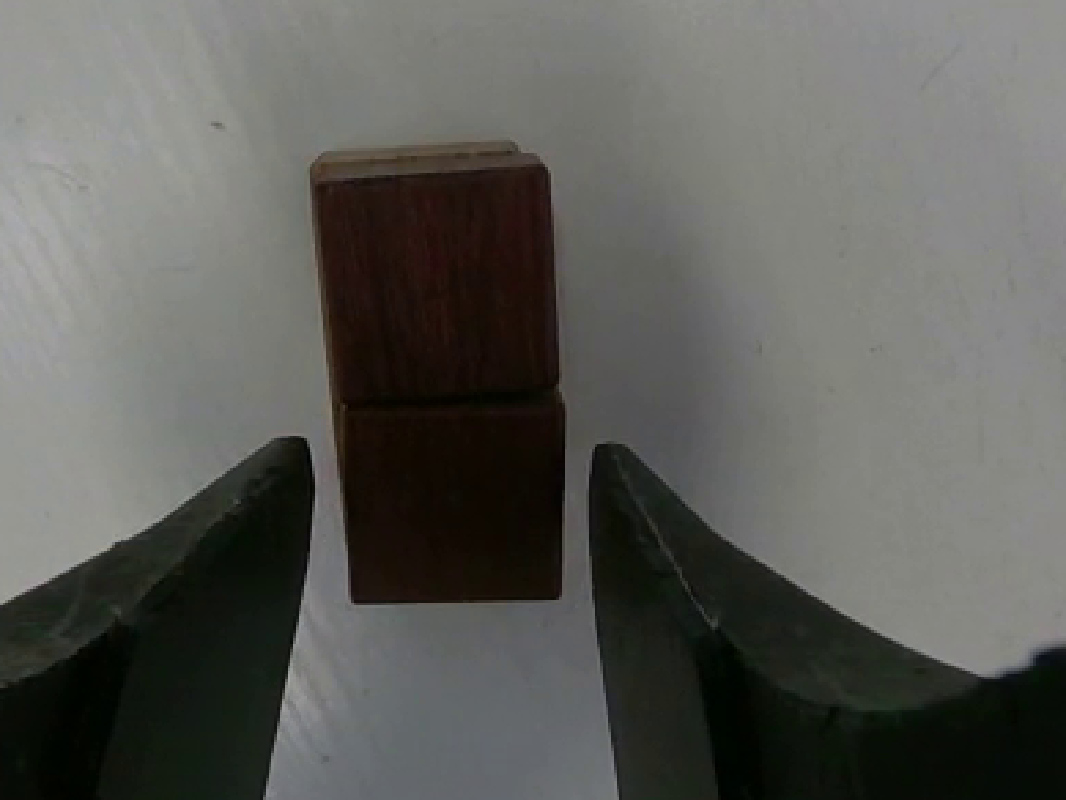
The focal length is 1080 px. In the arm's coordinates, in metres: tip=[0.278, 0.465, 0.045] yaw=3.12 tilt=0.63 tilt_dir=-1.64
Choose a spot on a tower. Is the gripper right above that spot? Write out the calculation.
Tower: at (439, 379)
Going straight down, the gripper lands at: (445, 467)
Gap right in the picture: about 0.000 m
Gap up in the picture: about 0.014 m
Picture right, in the arm's axes = (cos(yaw), sin(yaw)) = (cos(3.12), sin(3.12)) = (-1.000, 0.022)
Picture up, in the arm's axes = (-sin(yaw), cos(yaw)) = (-0.022, -1.000)
Move = gap right * picture right + gap up * picture up = 0.000 * (-1.000, 0.022) + 0.014 * (-0.022, -1.000) = (0.000, -0.014) m
New position = tip + move = (0.278, 0.465) + (0.000, -0.014) = (0.278, 0.451) m
Distance to move = sqrt(0.000^2 + (-0.014)^2) = 0.014 m
Lined up (within 0.02 m)? 0.014 < 0.02, so yes
